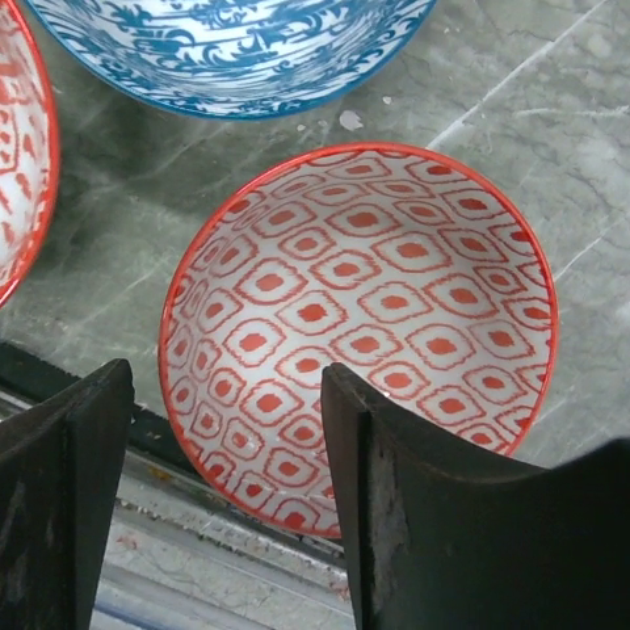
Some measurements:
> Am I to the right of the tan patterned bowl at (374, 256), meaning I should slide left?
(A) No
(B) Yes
(A)
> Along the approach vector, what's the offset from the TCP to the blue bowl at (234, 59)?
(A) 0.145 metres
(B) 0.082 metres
(B)
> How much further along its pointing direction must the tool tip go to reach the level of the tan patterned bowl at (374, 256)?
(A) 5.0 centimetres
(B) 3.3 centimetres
(A)
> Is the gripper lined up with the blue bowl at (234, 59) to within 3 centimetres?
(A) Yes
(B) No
(B)
